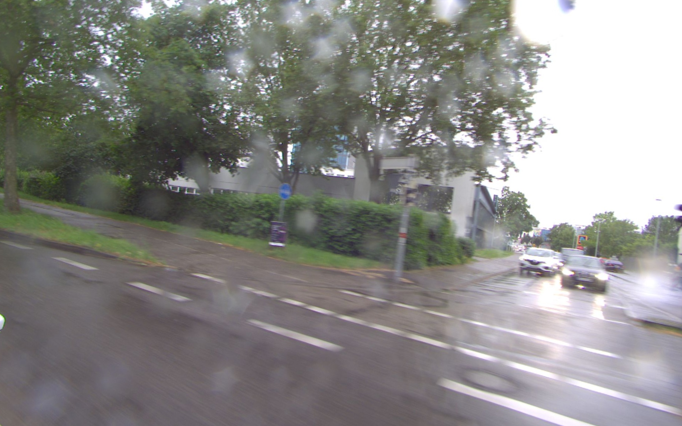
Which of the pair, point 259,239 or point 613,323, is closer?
point 613,323

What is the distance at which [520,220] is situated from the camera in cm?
7722

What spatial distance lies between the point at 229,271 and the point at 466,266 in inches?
580

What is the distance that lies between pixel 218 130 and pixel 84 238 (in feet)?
56.4

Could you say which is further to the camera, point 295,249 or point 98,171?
point 98,171

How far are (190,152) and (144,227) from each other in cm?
630

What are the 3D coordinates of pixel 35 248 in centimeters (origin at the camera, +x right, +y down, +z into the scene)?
(-767, 88, 935)

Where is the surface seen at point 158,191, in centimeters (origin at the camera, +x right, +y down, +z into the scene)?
(-1301, -142, 2651)

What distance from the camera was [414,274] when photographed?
1361 cm

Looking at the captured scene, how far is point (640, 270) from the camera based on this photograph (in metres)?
46.9

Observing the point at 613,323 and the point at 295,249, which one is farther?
the point at 295,249

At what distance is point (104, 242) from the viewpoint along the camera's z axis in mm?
10204

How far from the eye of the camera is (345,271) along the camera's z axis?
12.0 m

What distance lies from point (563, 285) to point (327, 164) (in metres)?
17.6

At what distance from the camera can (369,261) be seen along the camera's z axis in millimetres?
13717

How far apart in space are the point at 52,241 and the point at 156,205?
1572cm

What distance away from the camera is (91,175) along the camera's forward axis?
3574cm

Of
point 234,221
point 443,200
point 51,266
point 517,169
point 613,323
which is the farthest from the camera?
point 443,200

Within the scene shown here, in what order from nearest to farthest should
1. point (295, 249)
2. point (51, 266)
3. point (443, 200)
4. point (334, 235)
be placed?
point (51, 266), point (295, 249), point (334, 235), point (443, 200)

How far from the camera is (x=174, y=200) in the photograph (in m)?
24.1

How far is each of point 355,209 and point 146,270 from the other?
8.26 m

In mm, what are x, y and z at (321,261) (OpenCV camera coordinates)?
(-687, 1643, 12809)

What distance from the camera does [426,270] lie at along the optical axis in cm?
1560
